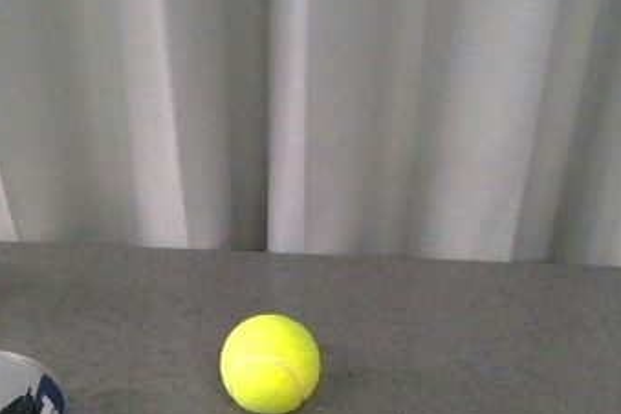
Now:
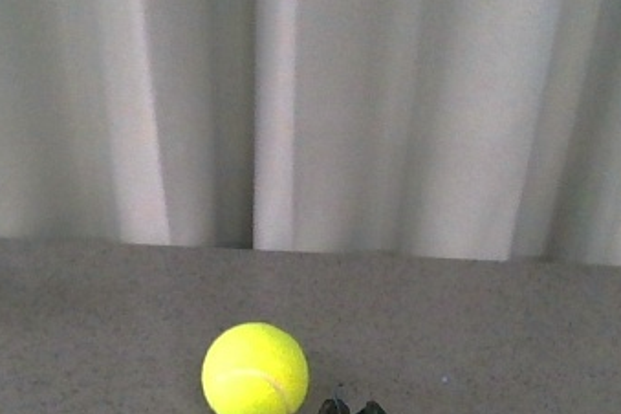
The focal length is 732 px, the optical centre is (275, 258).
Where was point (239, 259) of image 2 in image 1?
[253, 260]
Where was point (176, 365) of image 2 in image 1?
[196, 357]
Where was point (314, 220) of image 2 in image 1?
[324, 224]
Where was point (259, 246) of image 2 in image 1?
[272, 249]
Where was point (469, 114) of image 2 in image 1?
[472, 121]
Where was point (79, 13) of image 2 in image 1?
[104, 29]
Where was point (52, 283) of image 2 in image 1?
[77, 282]
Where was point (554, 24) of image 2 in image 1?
[550, 35]
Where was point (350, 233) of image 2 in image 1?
[360, 236]
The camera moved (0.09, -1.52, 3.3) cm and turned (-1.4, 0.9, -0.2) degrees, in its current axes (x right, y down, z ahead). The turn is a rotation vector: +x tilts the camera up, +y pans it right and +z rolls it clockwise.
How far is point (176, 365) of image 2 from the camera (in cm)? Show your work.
Same point in image 1: (196, 357)
Lens distortion: small
Without the rotation = (196, 357) rotated by (1.4, -0.9, 0.2) degrees = (184, 339)
Parallax in y = 339 - 365 = -26 px
Pixels from centre = 339 - 258 = 81 px
Depth = (focal length * move down - pixels from centre * move ahead) / parallax = (732 * (-1.52) - 81 * 3.3) / (-26) = (-1112.64 - 267.3) / (-26) = -1379.94 / (-26) = 53.1 cm
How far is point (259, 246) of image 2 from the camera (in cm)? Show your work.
Same point in image 1: (272, 249)
Lens distortion: small
Without the rotation = (272, 249) rotated by (1.4, -0.9, 0.2) degrees = (261, 231)
Parallax in y = 231 - 246 = -15 px
Pixels from centre = 231 - 258 = -27 px
Depth = (focal length * move down - pixels from centre * move ahead) / parallax = (732 * (-1.52) - (-27) * 3.3) / (-15) = (-1112.64 - (-89.1)) / (-15) = -1023.54 / (-15) = 68.2 cm
